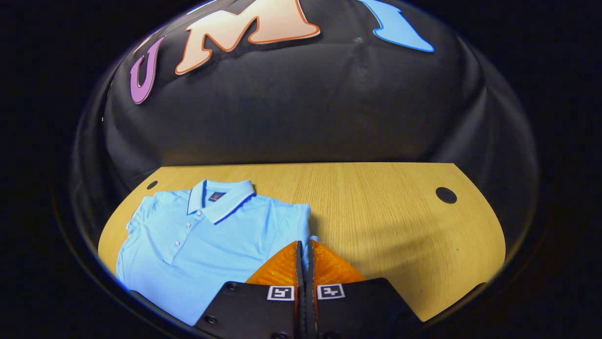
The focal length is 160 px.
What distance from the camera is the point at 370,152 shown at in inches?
13.89

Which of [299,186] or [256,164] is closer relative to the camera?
[299,186]

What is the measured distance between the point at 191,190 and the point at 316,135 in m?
0.34

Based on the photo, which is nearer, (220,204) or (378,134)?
(220,204)

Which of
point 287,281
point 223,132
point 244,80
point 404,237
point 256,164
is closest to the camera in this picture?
point 287,281

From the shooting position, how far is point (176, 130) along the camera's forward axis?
353 millimetres

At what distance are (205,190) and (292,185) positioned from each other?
0.22 meters

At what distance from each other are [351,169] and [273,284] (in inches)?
12.08

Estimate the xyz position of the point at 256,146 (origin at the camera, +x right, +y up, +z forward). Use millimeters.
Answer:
(-112, 67, 374)

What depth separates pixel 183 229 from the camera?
21.6cm

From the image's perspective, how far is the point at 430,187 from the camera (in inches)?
9.33

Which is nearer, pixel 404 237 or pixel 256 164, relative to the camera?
pixel 404 237

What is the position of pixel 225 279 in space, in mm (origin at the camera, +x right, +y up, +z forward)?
(-99, -159, 134)

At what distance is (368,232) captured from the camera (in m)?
0.19

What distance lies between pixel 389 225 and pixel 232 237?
0.24m

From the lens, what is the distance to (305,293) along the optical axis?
0.199 ft

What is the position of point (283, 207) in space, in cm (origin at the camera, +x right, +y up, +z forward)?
(-2.9, -7.2, 25.6)

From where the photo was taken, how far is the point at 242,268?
0.519 ft

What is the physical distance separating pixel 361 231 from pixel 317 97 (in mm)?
286

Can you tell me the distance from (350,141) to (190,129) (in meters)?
0.43

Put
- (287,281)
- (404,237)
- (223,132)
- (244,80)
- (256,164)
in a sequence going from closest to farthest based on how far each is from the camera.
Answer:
(287,281)
(404,237)
(244,80)
(223,132)
(256,164)

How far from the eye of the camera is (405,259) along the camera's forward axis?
0.436 feet

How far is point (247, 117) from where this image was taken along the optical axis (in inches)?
12.88
